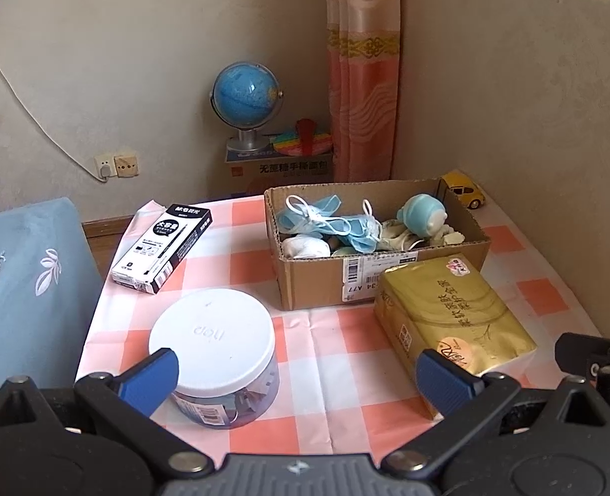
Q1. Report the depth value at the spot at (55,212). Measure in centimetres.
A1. 72.1

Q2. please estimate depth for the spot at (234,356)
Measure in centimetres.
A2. 25.8

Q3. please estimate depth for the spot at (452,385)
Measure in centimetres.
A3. 10.3

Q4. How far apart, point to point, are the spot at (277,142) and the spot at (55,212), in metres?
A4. 0.723

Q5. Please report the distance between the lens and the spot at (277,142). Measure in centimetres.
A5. 119.1

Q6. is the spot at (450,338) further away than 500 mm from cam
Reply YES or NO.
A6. NO.

